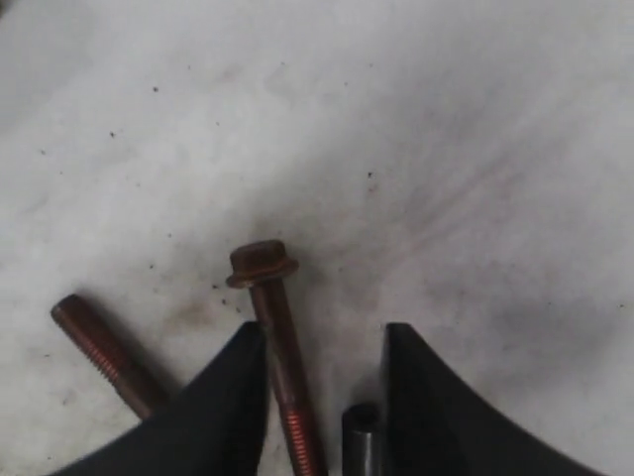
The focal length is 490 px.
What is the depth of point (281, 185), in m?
0.134
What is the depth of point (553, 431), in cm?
14.0
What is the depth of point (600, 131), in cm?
13.5
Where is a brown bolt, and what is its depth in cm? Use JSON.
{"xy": [261, 263], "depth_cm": 12.2}
